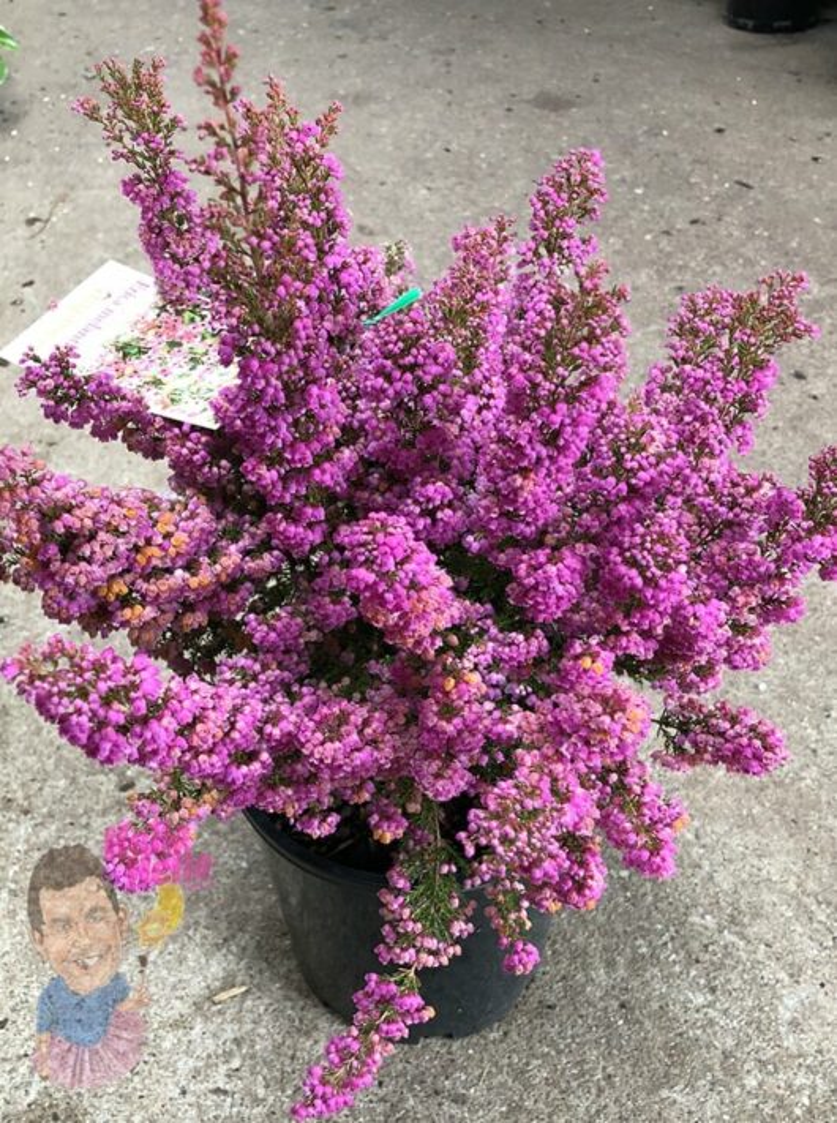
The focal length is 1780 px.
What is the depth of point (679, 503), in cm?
75.9
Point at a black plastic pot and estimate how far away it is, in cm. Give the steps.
Pixel: (354, 937)
Edge pixels: (247, 817), (509, 1010)
Span in the image = sqrt((509 - 247)^2 + (1010 - 817)^2) = 325 px
Physical span ≈ 17.0 cm
Depth = focal length * physical span / span in the image = 1780 * 17.0 / 325 = 93.1 cm
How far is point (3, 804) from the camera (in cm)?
110.0
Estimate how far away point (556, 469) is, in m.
0.721
